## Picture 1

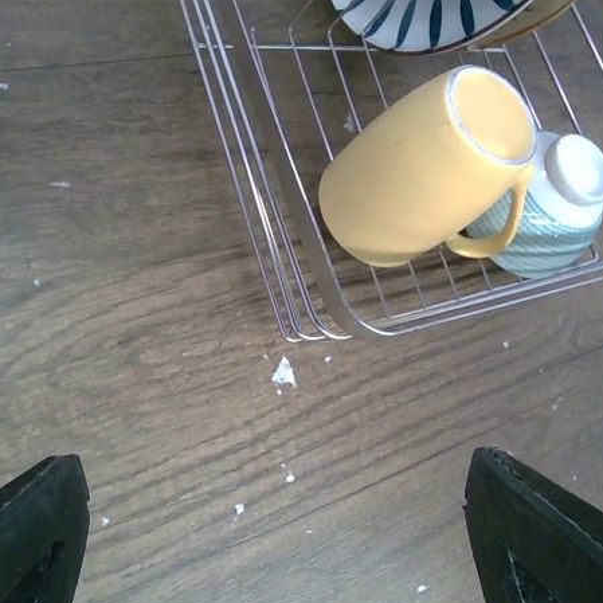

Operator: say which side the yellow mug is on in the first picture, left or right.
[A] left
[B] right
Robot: [B]
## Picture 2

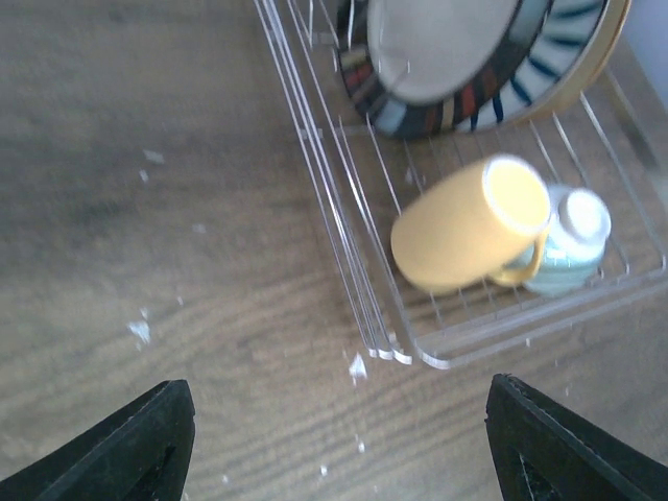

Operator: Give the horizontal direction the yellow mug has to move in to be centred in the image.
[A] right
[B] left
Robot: [B]
